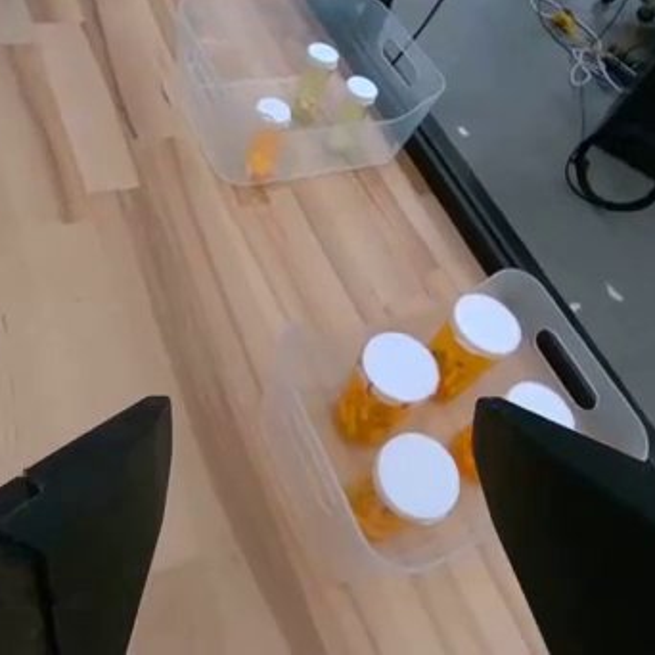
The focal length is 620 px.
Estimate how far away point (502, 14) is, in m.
2.807
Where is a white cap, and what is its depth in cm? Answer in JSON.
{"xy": [414, 464], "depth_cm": 32.2}
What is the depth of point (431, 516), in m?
0.311
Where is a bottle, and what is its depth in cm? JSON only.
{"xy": [265, 148], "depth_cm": 47.5}
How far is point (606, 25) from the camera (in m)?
2.967
